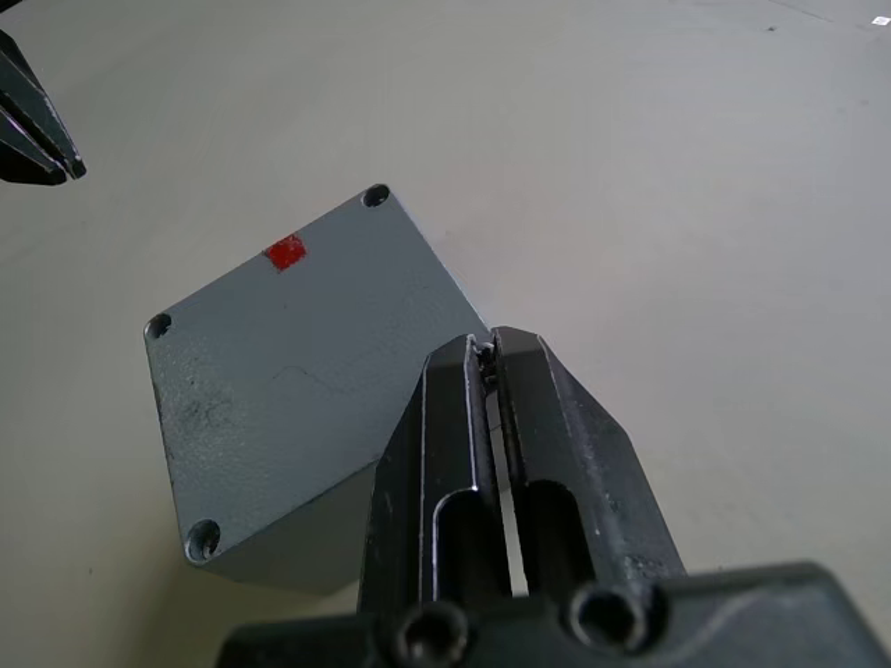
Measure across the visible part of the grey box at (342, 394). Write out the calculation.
True span ≈ 7.1 cm
Opposite edges: (174, 496), (477, 313)
Span in the image = √((477 - 174)² + (496 - 313)²) = 354 px
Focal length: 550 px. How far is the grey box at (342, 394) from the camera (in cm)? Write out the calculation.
Distance from the camera = focal length × true span / span in the image = 550 × 7.1 / 354 = 11.0 cm
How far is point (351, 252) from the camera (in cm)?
13.0
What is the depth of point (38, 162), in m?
0.136
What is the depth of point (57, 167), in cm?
13.9
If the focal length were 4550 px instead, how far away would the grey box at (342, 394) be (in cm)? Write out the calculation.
Distance from the camera = focal length × true span / span in the image = 4550 × 7.1 / 354 = 91.3 cm
